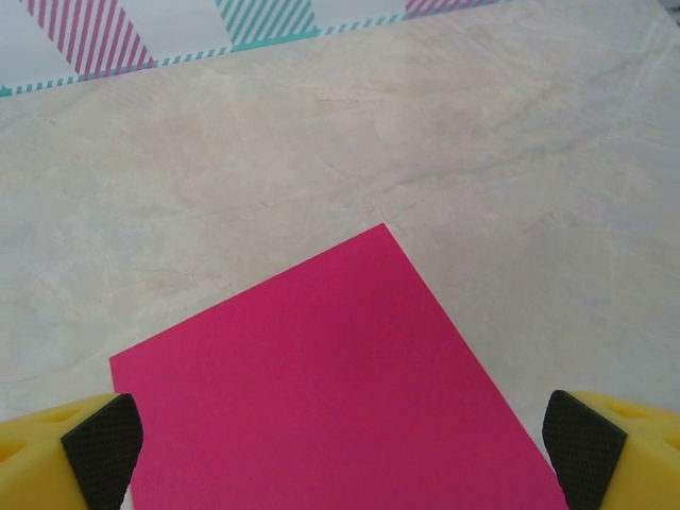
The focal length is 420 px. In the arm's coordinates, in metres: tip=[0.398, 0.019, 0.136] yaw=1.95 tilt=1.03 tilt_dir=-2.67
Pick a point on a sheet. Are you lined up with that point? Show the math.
Sheet: pixel (329, 392)
Spot straight below the gripper: (383, 470)
Gap right in the picture ~ -0.026 m
Gap up in the picture ~ 0.037 m
Picture right, in the arm's axes = (cos(yaw), sin(yaw)) = (cos(1.95), sin(1.95)) = (-0.370, 0.929)
Picture up, in the arm's axes = (-sin(yaw), cos(yaw)) = (-0.929, -0.370)
Move = gap right * picture right + gap up * picture up = -0.026 * (-0.370, 0.929) + 0.037 * (-0.929, -0.370) = (-0.025, -0.038) m
New position = tip + move = (0.398, 0.019) + (-0.025, -0.038) = (0.373, -0.019) m
Distance to move = sqrt((-0.025)**2 + (-0.038)**2) = 0.045 m
Lined up (within 0.02 m)? 0.045 >= 0.02, so no
